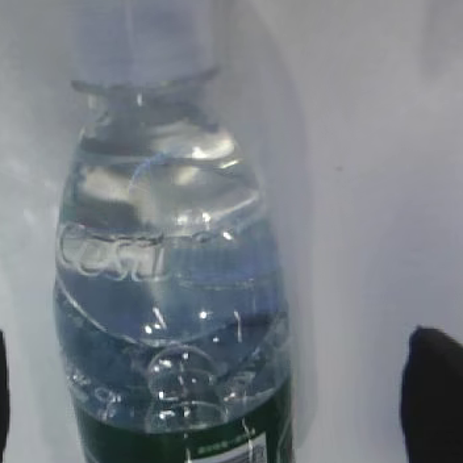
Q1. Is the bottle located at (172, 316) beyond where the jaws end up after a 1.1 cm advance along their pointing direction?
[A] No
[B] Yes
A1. B

